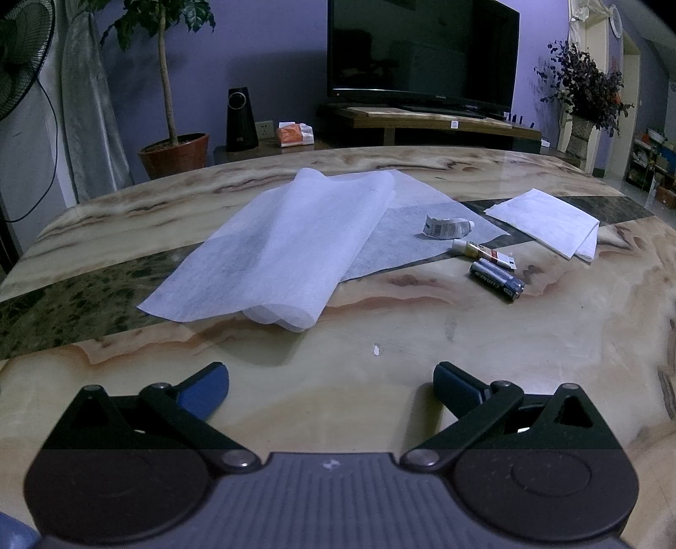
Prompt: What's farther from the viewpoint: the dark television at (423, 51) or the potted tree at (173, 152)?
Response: the dark television

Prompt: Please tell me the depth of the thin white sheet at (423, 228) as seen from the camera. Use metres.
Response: 0.284 metres

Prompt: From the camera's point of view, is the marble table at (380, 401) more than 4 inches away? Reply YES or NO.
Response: YES

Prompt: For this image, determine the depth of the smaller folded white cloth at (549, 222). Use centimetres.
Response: 29.5 centimetres

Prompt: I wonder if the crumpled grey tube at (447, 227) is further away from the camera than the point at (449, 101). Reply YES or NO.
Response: NO

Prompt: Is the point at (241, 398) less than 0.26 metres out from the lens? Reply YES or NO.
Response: YES

